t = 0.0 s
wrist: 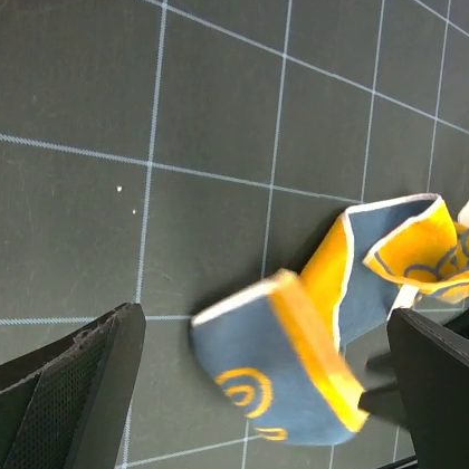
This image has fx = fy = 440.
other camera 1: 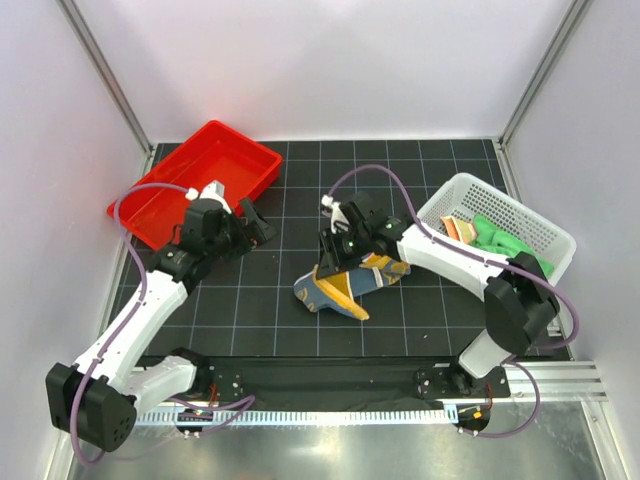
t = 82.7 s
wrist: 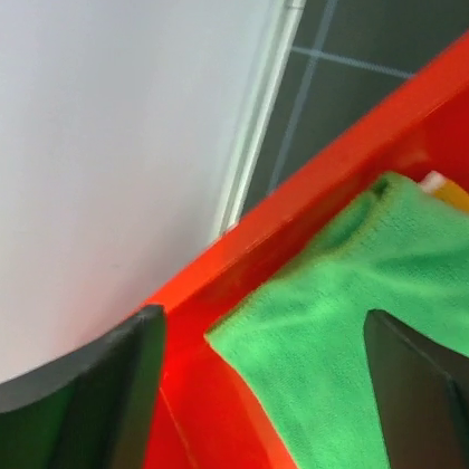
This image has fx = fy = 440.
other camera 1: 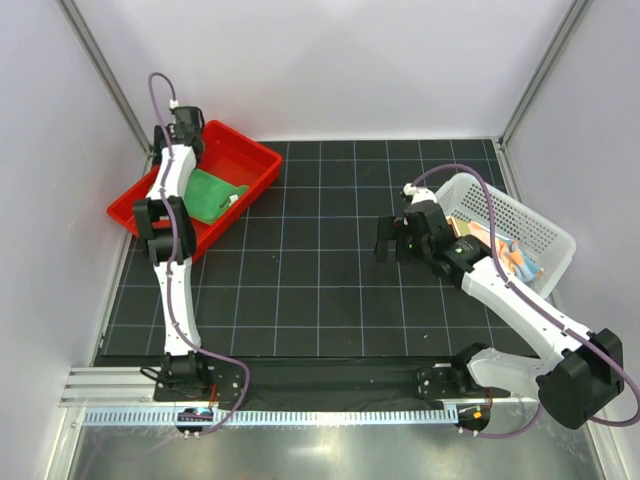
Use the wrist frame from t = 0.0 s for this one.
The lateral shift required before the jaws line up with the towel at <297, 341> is 19 millimetres to the right.
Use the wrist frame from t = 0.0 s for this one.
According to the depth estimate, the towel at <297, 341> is 299 millimetres from the camera.
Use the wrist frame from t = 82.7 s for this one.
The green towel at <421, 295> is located 67 millimetres from the end effector's fingertips.
